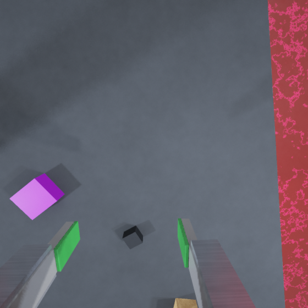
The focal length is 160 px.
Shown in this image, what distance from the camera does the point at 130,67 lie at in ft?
0.710

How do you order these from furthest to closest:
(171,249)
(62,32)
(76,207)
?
(171,249), (76,207), (62,32)

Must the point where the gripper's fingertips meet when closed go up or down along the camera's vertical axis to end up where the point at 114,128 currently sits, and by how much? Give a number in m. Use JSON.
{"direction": "up", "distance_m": 0.095}

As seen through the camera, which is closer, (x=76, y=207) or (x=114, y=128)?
(x=114, y=128)

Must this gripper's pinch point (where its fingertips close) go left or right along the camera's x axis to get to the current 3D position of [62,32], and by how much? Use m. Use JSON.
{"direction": "left", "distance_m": 0.096}

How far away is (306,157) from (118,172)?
1.575 meters

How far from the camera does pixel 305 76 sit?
1.120m

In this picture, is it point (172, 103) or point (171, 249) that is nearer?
point (172, 103)

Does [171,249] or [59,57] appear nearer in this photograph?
[59,57]

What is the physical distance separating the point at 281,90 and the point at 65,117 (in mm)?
1414

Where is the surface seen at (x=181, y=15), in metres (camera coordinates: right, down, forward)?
(0.034, -0.174, 0.206)

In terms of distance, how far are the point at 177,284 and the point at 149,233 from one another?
0.116 m

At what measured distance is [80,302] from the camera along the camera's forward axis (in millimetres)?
297

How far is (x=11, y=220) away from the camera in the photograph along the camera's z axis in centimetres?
25.8

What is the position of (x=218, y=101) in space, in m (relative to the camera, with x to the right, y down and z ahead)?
(0.091, -0.074, 0.229)

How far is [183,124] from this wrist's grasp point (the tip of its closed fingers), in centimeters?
16.0

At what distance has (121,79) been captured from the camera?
0.220 m

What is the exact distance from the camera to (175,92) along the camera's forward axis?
0.738 ft

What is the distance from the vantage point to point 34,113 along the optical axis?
22.6 centimetres

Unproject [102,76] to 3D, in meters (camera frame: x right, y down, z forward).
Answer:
(-0.069, -0.103, 0.218)

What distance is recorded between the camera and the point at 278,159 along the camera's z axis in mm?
1241

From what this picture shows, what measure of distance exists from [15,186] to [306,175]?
5.712 feet

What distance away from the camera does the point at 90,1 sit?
0.200 metres

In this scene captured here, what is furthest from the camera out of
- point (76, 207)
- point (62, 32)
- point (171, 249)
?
point (171, 249)

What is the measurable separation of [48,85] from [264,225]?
0.392m

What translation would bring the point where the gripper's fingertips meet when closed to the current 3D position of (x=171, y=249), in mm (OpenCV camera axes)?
(49, 103, 149)

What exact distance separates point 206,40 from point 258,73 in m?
0.084
